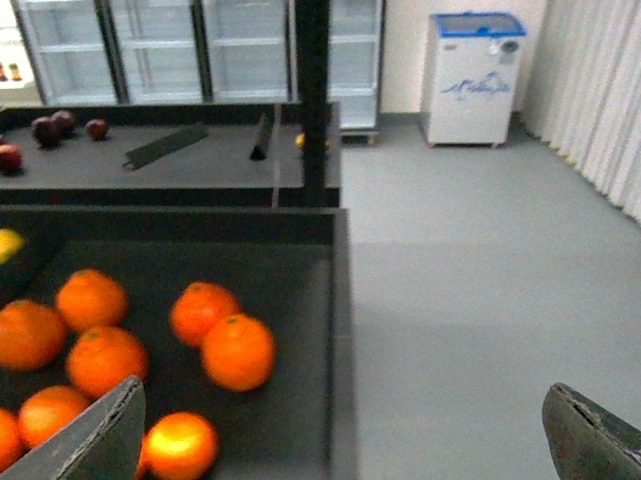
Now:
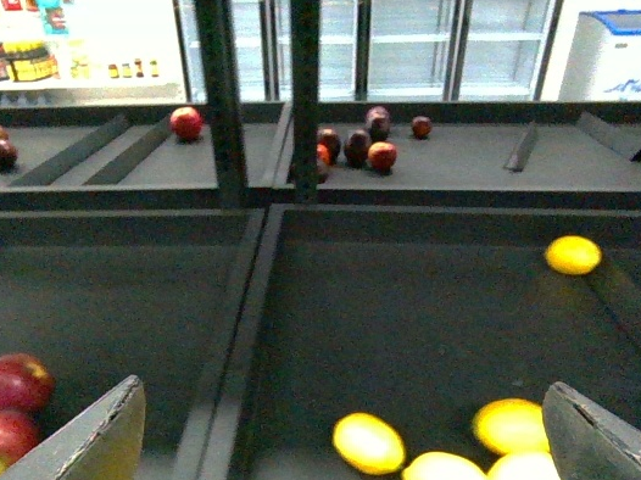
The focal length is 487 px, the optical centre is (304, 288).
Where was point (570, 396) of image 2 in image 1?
on the gripper
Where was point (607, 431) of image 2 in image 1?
on the gripper
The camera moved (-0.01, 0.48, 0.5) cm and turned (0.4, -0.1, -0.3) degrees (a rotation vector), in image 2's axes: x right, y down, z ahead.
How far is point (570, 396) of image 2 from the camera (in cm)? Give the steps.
Same point in image 1: it moves with the camera, so can't triangulate
Estimated depth: about 9.2 cm
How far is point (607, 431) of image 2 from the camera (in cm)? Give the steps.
Same point in image 1: it moves with the camera, so can't triangulate
Estimated depth: about 8.2 cm
